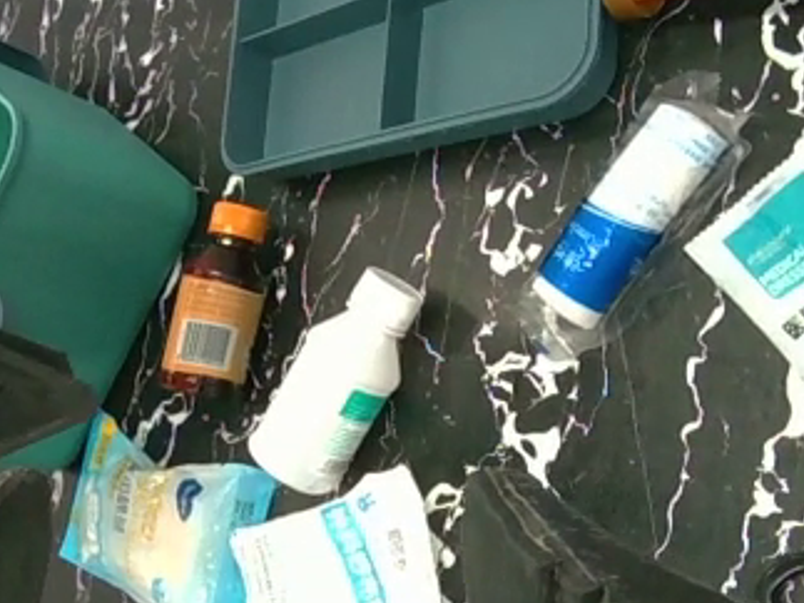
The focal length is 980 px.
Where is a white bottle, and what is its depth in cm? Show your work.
Position in the image: (342, 377)
Edge pixels: (284, 484), (395, 281)
Apparent span = √((395 - 284)² + (484 - 281)²) = 231 px
Real span ≈ 10.1 cm
Distance = focal length · real span / apparent span = 980 · 10.1 / 231 = 42.8 cm
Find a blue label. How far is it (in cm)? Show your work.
Position in the image: (601, 250)
Edge pixels: (570, 298), (620, 223)
Apparent span = √((620 - 570)² + (298 - 223)²) = 90 px
Real span ≈ 3.2 cm
Distance = focal length · real span / apparent span = 980 · 3.2 / 90 = 34.8 cm
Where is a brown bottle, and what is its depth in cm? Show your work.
Position in the image: (202, 357)
Edge pixels: (197, 392), (242, 206)
Apparent span = √((242 - 197)² + (392 - 206)²) = 191 px
Real span ≈ 9.6 cm
Distance = focal length · real span / apparent span = 980 · 9.6 / 191 = 49.3 cm
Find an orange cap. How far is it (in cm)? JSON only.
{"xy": [237, 220], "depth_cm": 49.2}
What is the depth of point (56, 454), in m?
0.603
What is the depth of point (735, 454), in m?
0.338
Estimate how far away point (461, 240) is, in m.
0.434
